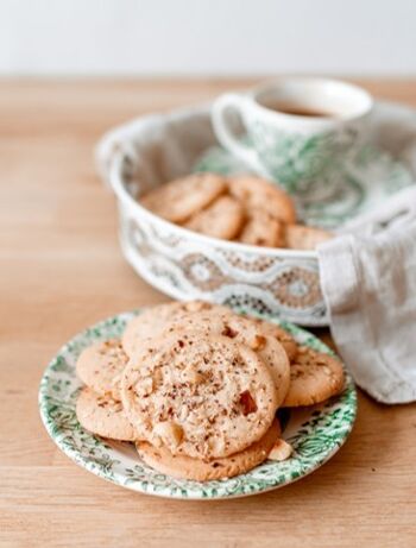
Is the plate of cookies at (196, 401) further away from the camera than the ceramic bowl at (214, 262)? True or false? false
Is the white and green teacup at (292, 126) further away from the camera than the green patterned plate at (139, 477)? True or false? true
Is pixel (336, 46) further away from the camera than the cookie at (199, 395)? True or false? true
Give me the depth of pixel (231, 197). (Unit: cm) 81.3
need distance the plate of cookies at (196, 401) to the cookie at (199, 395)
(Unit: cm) 0.3
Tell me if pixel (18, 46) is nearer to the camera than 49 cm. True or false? false
